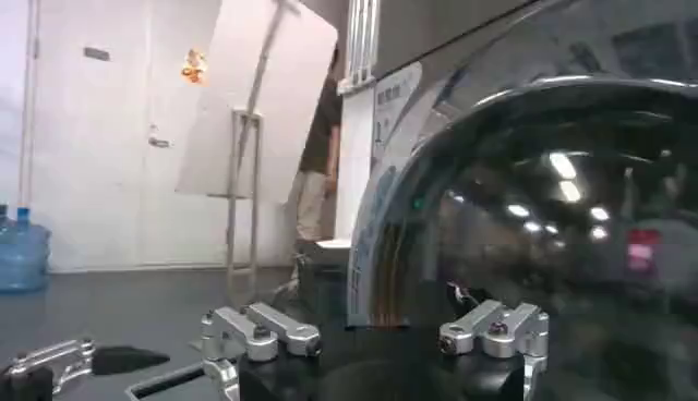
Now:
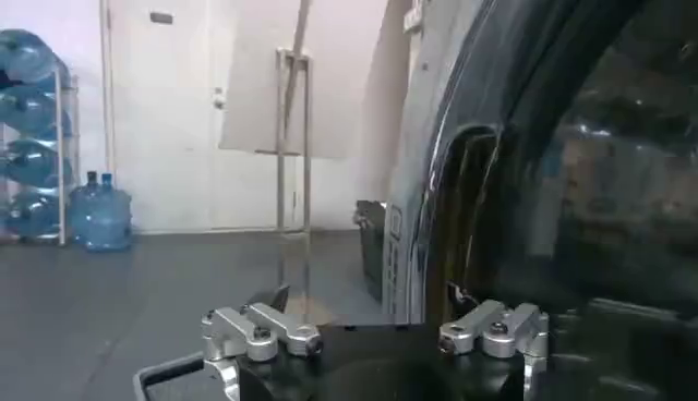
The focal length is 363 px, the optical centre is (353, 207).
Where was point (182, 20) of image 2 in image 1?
[120, 58]
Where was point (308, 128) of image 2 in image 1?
[256, 175]
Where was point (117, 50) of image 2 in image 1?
[43, 80]
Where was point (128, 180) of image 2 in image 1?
[44, 214]
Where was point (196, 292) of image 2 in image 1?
[132, 330]
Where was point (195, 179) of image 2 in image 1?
[123, 214]
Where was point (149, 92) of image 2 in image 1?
[78, 124]
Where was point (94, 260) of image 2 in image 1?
[2, 303]
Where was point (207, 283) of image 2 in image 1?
[142, 321]
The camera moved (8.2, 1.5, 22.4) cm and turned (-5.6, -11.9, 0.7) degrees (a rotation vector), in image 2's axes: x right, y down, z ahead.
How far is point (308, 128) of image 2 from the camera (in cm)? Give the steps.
In image 1: (256, 175)
Lens distortion: small
Corrected for the turn = (256, 175) rotated by (5.6, 11.9, -0.7) degrees = (332, 141)
Parallax in x = 332 − 308 = 24 px
Pixels from centre = 332 − 353 = -21 px
Depth = (focal length × move right − pixels from centre × move ahead) / parallax = (363 × 8.2 − (-21) × 22.4) / 24 = (2976.6 − (-470.4)) / 24 = 3447 / 24 = 143.6 cm
